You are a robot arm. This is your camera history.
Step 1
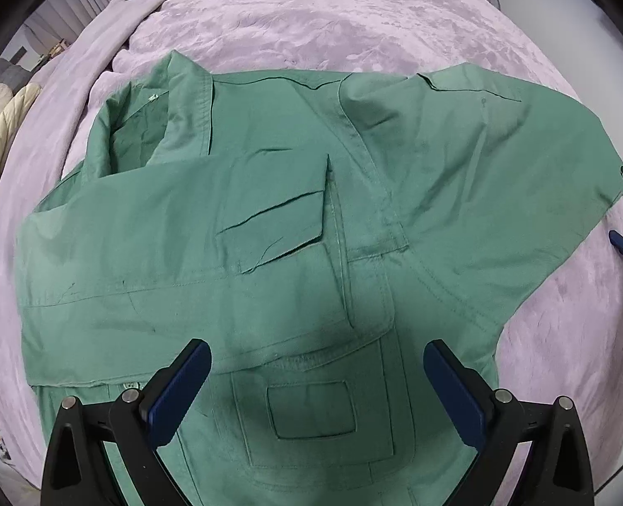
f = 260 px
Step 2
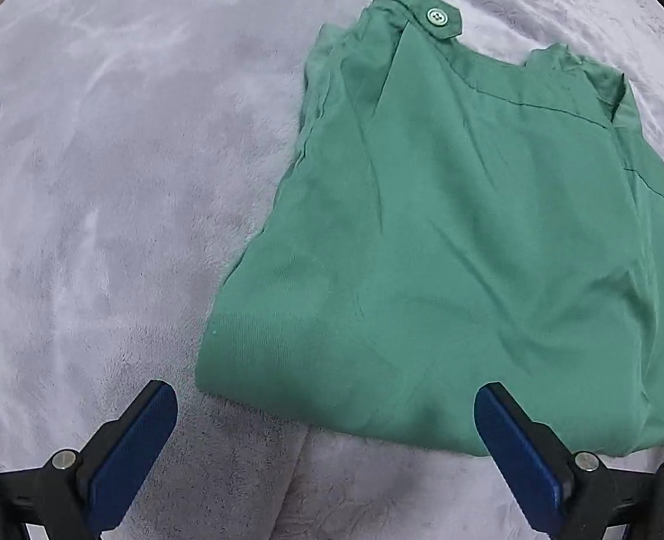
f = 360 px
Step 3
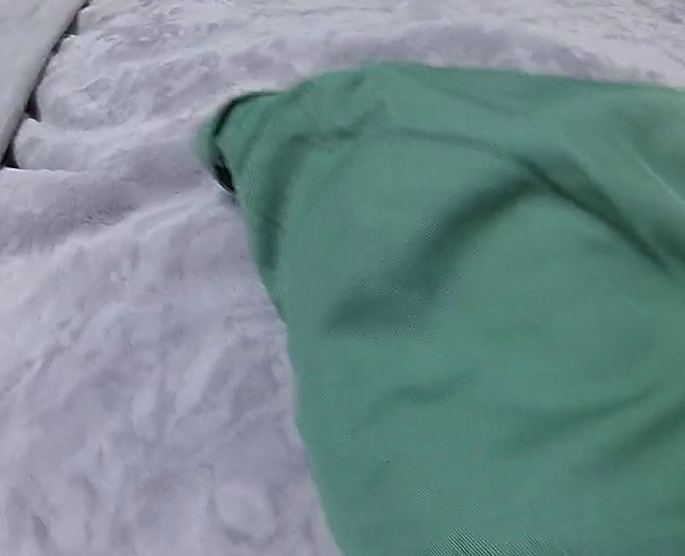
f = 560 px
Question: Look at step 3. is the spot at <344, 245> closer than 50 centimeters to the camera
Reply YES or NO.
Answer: YES.

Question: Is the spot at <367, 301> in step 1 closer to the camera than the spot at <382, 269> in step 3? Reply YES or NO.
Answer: YES.

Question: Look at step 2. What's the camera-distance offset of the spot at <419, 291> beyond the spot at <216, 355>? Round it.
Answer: ~3 centimeters.

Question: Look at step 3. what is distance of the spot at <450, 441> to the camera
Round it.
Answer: ~17 centimeters.

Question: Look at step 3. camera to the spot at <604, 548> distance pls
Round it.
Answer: ~14 centimeters.

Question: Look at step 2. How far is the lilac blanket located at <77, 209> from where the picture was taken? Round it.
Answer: ~16 centimeters.

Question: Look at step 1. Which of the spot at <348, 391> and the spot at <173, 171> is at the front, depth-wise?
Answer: The spot at <348, 391>.

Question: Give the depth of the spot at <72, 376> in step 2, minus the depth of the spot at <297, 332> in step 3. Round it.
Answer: -8 centimeters.

